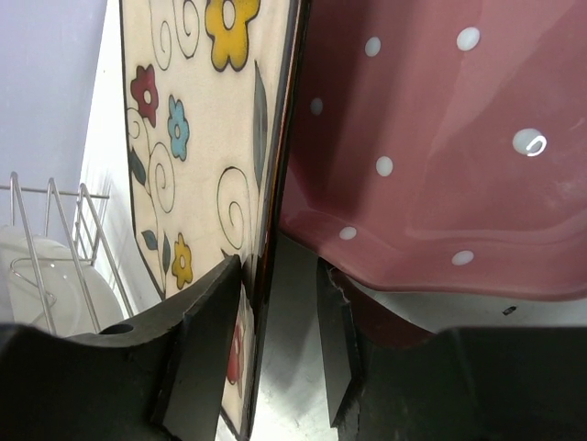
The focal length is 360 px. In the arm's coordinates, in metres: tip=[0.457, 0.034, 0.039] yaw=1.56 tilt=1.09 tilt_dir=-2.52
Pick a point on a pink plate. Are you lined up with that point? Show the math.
Pink plate: at (437, 175)
Spot straight below the gripper: (317, 259)
Error right in the image ~ 0.061 m
Error up in the image ~ 0.037 m
Image right, in the arm's axes = (cos(yaw), sin(yaw)) = (cos(1.56), sin(1.56)) = (0.011, 1.000)
Image up, in the arm's axes = (-sin(yaw), cos(yaw)) = (-1.000, 0.011)
Move = error right * image right + error up * image up = 0.061 * (0.011, 1.000) + 0.037 * (-1.000, 0.011) = (-0.036, 0.061) m
Goal = tip + move = (0.457, 0.034) + (-0.036, 0.061) = (0.421, 0.095) m
Distance to move = sqrt((-0.036)**2 + 0.061**2) = 0.071 m
Lined up (within 0.02 m)? 0.071 >= 0.02, so no
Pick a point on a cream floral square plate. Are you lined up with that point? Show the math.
Cream floral square plate: at (208, 69)
Spot straight below the gripper: (317, 259)
Error right in the image ~ -0.027 m
Error up in the image ~ 0.083 m
Image right, in the arm's axes = (cos(yaw), sin(yaw)) = (cos(1.56), sin(1.56)) = (0.011, 1.000)
Image up, in the arm's axes = (-sin(yaw), cos(yaw)) = (-1.000, 0.011)
Move = error right * image right + error up * image up = -0.027 * (0.011, 1.000) + 0.083 * (-1.000, 0.011) = (-0.083, -0.026) m
Goal = tip + move = (0.457, 0.034) + (-0.083, -0.026) = (0.374, 0.008) m
Distance to move = sqrt((-0.083)**2 + (-0.026)**2) = 0.087 m
Lined up (within 0.02 m)? 0.087 >= 0.02, so no
